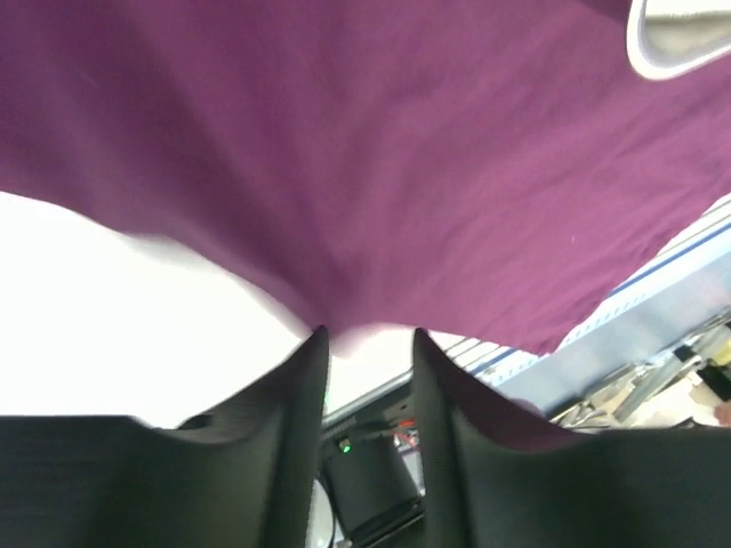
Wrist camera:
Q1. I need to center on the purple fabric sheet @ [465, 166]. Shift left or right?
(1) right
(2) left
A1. (1) right

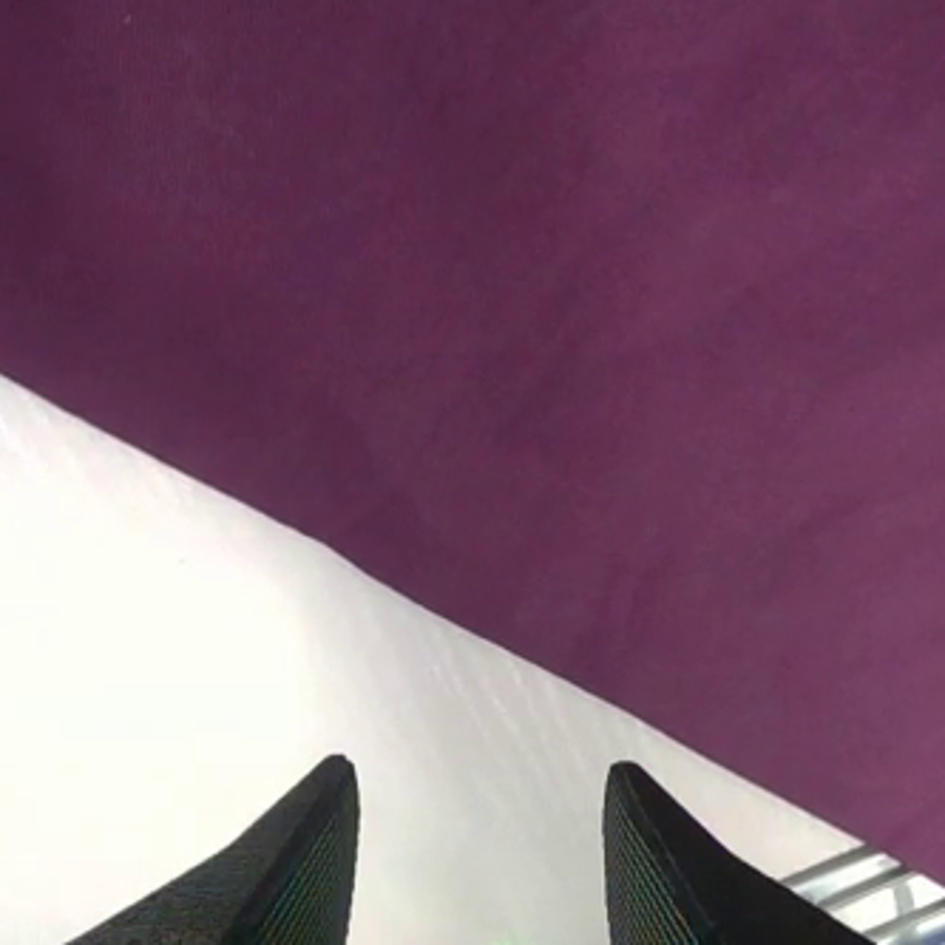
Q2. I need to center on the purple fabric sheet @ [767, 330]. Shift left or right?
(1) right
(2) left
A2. (1) right

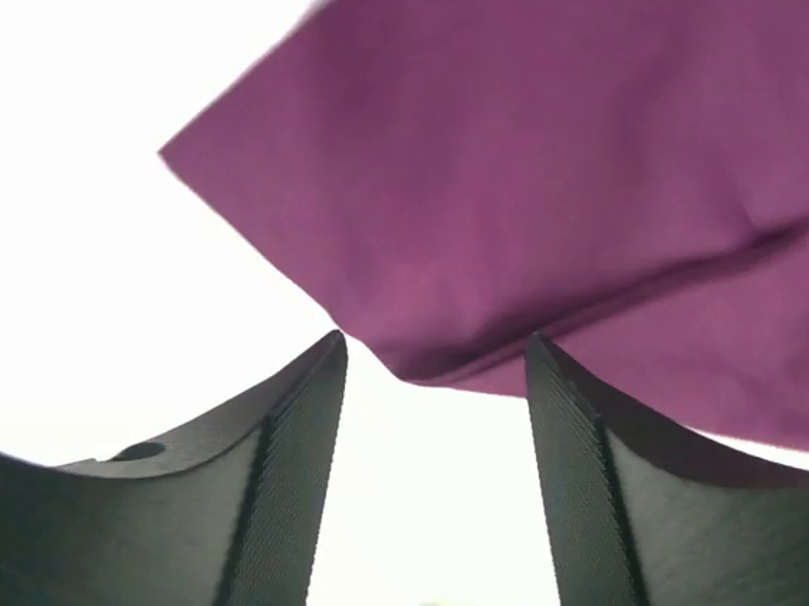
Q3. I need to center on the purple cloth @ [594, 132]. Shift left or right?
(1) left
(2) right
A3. (2) right

